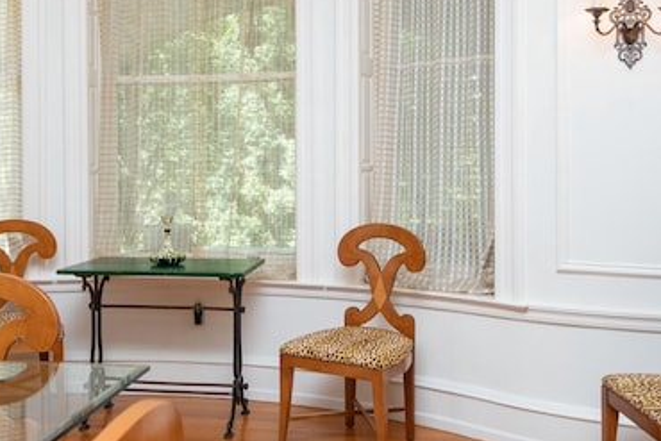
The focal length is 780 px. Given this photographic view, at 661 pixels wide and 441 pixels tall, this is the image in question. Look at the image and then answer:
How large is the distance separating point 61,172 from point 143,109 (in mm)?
605

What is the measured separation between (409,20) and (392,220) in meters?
1.06

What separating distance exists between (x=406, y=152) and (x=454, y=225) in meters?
0.46

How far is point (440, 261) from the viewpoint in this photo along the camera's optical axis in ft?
13.3

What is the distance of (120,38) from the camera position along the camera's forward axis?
4.49m

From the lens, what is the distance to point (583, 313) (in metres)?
3.51

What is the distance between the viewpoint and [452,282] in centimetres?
402

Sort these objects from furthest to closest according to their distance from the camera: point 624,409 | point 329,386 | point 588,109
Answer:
1. point 329,386
2. point 588,109
3. point 624,409

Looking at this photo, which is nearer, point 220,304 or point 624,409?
point 624,409

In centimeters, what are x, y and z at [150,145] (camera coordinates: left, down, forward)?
(106, -44, 452)

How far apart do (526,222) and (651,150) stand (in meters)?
0.59

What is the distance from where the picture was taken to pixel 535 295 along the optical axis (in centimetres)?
364

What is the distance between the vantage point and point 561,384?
3604 millimetres

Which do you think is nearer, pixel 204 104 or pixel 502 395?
pixel 502 395

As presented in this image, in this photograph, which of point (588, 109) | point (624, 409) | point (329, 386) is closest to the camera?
point (624, 409)

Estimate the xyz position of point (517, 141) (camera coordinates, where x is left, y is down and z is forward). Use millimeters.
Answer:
(-835, -359, 3630)

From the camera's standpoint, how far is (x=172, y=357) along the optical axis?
4.47 meters

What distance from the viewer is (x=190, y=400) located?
14.1 feet

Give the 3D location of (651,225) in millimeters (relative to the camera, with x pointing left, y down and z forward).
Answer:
(-1310, 16, 3400)

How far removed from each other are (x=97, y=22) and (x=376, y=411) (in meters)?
2.71

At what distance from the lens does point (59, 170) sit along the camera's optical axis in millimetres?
4314

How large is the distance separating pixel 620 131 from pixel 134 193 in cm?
262

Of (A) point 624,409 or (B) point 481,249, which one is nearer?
(A) point 624,409
